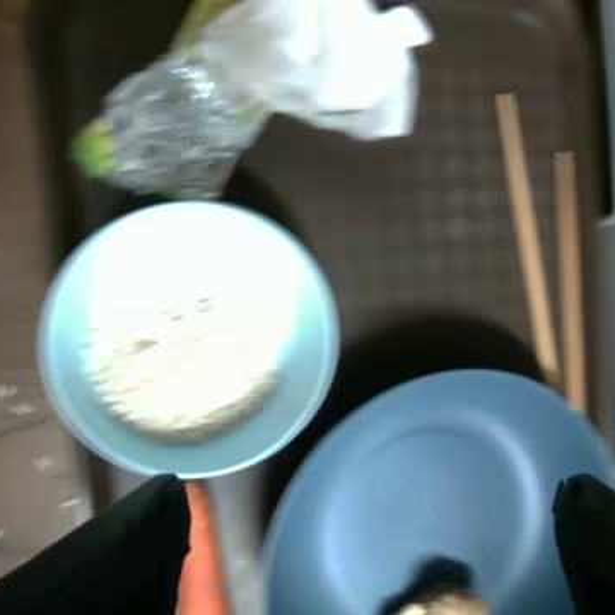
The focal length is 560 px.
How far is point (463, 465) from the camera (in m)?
0.327
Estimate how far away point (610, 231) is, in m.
0.330
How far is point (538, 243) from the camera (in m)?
0.337
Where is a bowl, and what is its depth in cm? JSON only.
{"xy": [188, 245], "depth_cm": 25.2}
